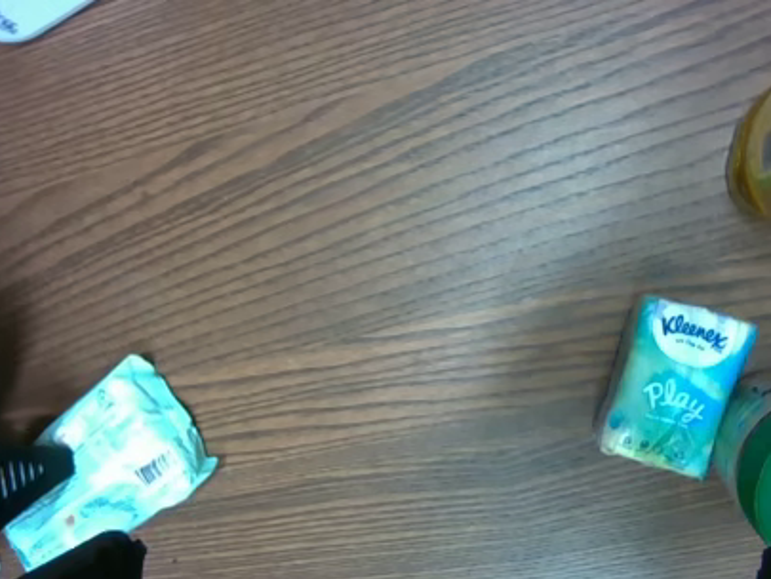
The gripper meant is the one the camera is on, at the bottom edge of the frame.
| fingertips → the packet at <130, 431> | 0.302m |
| the tissue pack at <684, 349> left or right of hand | Right |
| range to the tissue pack at <684, 349> | 0.266m |
